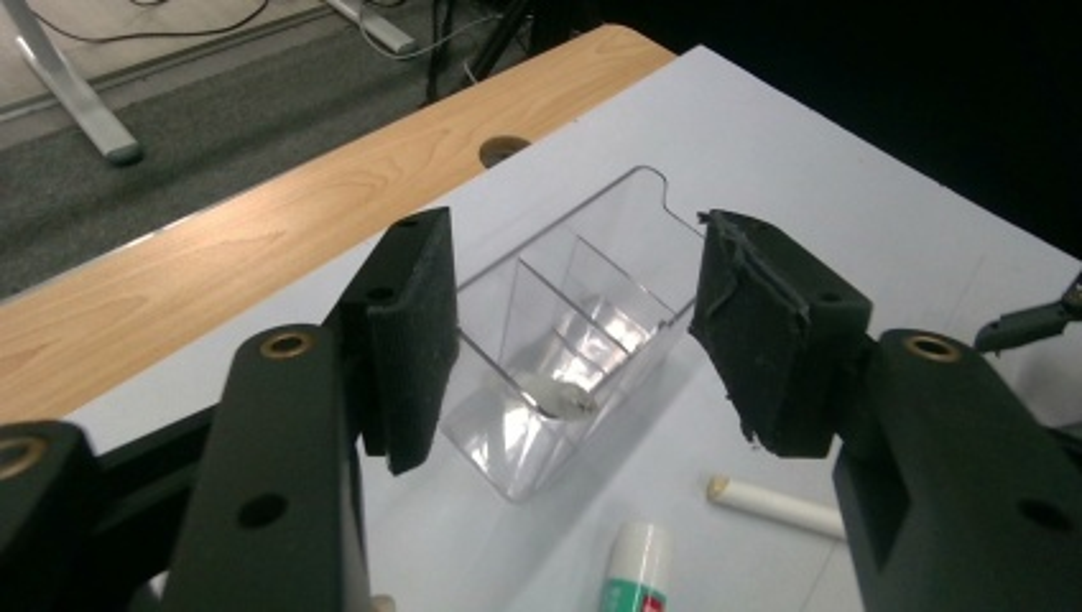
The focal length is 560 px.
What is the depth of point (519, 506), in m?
0.26
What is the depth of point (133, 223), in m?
1.08
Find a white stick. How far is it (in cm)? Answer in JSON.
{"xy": [733, 493], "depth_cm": 26.6}
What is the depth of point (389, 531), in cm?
24.3
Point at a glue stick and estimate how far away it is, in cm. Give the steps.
Position in the image: (636, 580)
Endpoints: (608, 566), (667, 569)
Span in the image = √((667 − 608)² + (569 − 566)²) = 59 px
Physical span ≈ 2.4 cm
Distance from the camera = focal length × physical span / span in the image = 560 × 2.4 / 59 = 22.8 cm
